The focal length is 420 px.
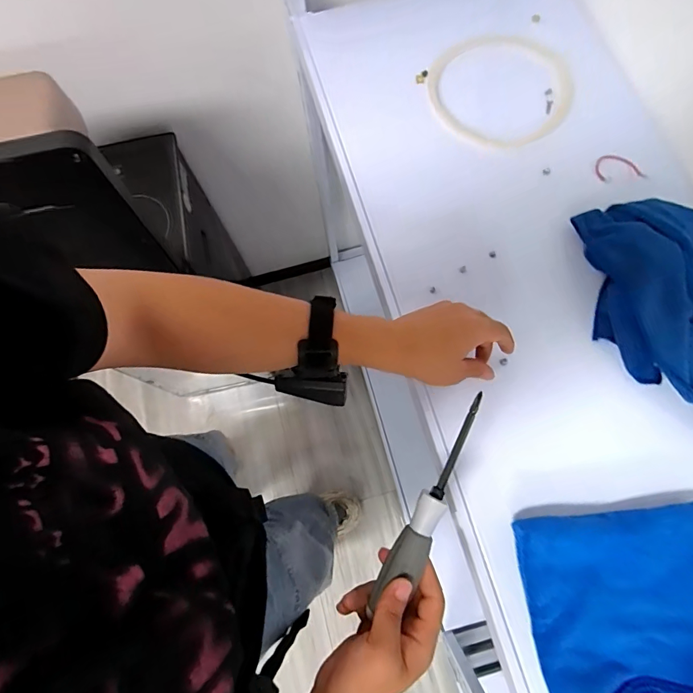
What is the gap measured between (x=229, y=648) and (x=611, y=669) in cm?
31.9

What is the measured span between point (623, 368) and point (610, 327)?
46 mm

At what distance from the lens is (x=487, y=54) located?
56.8cm

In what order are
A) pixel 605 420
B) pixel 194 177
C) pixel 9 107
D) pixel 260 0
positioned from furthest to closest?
pixel 194 177 → pixel 260 0 → pixel 9 107 → pixel 605 420

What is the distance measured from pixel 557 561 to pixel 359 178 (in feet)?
1.65

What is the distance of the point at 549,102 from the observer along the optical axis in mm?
555

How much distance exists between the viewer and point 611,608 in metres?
0.37

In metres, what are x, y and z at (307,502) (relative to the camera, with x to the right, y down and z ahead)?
(-0.103, 0.409, 1.109)

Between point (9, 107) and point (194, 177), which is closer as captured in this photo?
point (9, 107)

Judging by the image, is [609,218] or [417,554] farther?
[609,218]

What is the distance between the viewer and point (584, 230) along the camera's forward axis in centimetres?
48.4

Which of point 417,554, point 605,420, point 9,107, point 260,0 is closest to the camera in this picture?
point 417,554

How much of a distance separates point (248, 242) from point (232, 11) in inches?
20.59

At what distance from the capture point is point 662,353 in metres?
0.44

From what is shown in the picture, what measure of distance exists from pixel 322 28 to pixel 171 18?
0.22m

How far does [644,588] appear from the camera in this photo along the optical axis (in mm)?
373

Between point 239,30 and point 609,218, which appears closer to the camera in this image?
point 609,218

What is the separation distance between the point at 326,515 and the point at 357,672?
856 millimetres

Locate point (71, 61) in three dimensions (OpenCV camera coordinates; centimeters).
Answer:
(-41.3, -42.7, 63.2)

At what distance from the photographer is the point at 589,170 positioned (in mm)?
522

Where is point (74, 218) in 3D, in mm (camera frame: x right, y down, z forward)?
(-331, -155, 512)

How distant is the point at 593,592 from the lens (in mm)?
377

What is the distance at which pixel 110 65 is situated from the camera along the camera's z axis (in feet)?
2.15
